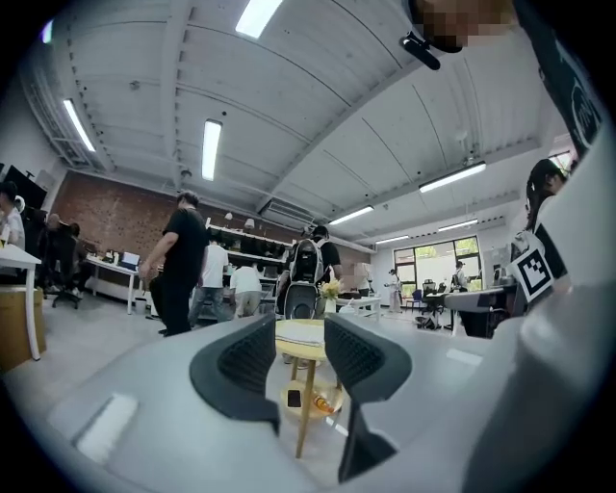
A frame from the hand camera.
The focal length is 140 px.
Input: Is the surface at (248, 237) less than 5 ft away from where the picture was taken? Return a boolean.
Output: False
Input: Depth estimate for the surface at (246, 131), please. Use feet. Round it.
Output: Looks like 5 ft.
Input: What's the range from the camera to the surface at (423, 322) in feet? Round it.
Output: Estimated at 8 ft.
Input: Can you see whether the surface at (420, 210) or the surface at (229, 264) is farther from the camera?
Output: The farther one is the surface at (420, 210).
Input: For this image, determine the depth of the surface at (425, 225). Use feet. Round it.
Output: Roughly 12 ft from the viewpoint.
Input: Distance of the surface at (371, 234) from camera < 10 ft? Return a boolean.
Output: False
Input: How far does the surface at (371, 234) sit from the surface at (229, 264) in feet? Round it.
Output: I'd say 15 ft.
